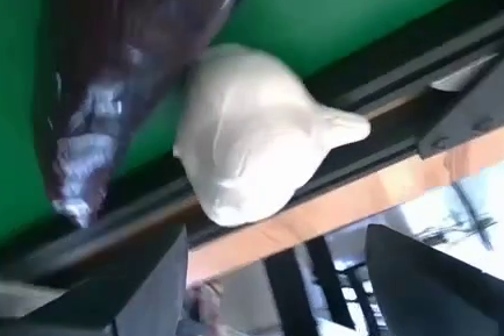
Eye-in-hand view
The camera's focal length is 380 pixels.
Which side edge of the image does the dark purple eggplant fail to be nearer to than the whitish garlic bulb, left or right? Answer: right
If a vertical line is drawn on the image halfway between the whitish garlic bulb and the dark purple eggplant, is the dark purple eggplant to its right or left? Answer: left
